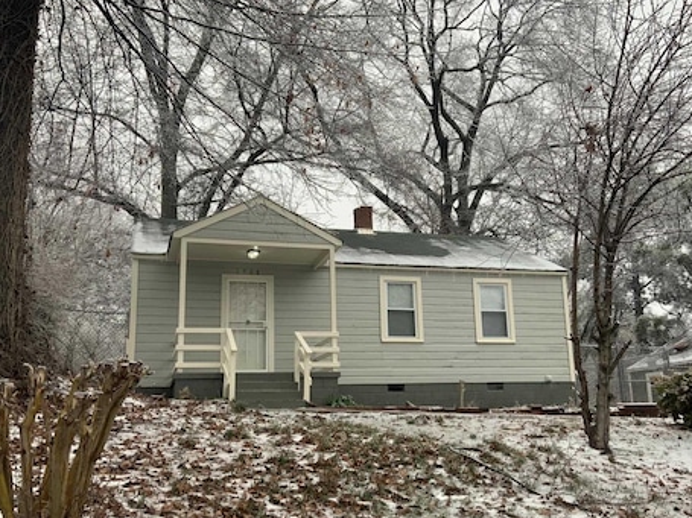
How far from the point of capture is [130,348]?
40.6 ft

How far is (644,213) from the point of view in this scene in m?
8.95

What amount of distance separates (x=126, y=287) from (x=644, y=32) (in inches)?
798

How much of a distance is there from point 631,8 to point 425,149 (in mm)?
16434

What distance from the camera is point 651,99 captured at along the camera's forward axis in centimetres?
763

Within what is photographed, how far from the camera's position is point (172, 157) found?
24.6ft

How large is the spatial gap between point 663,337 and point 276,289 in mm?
17925

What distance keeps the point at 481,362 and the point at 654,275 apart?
14657 mm

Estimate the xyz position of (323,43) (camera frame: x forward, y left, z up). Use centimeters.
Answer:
(610, 20, 196)

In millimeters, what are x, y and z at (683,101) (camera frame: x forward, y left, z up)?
(7334, -3843, 1803)

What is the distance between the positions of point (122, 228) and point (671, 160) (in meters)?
19.1

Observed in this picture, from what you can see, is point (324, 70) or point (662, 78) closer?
point (324, 70)

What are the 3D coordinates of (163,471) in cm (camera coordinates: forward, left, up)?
(593, 162, -189)

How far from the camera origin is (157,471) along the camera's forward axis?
19.5ft

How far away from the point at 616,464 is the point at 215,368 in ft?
24.0

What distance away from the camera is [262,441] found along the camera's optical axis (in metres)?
7.43

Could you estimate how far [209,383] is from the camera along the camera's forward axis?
1204 cm

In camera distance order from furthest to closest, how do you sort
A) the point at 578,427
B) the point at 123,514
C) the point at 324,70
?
1. the point at 578,427
2. the point at 324,70
3. the point at 123,514

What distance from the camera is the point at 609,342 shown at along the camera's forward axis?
308 inches

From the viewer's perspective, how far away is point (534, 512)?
5443 mm

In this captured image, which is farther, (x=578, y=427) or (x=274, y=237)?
(x=274, y=237)

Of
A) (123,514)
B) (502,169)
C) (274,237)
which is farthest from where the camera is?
(502,169)

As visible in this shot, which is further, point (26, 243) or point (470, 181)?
point (470, 181)
